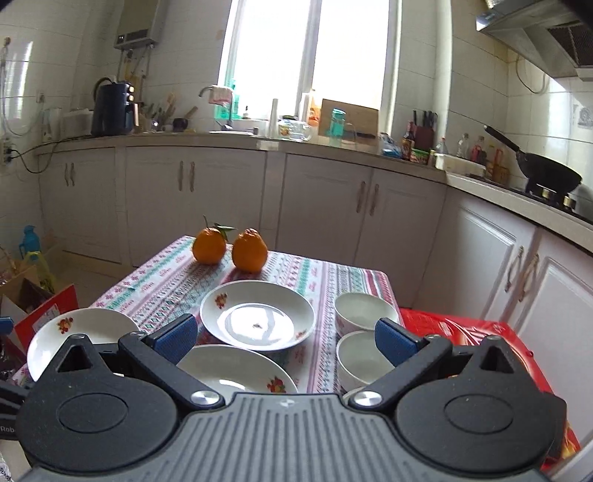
Check whether the distance from the camera to the spot at (x=457, y=170) is below 6 feet. Write 1 for yes and 0 for no.
1
How far away does the spot at (x=203, y=126) sit from the point where this was shot, in feet? Just the number.
5.1
Does the camera see the spot at (x=482, y=245) at a greater distance than the spot at (x=294, y=42)? Write 1 for yes and 0 for no.
0
What depth would a depth sensor at the camera report for the spot at (x=114, y=78), in feet? Just the number.
4.4
The spot at (x=519, y=247) closer than the spot at (x=113, y=50)? Write 1 for yes and 0 for no.
1
Give me the direct distance from the spot at (x=114, y=78) to the spot at (x=482, y=245). Report lengths in feet. Just the number.
7.5
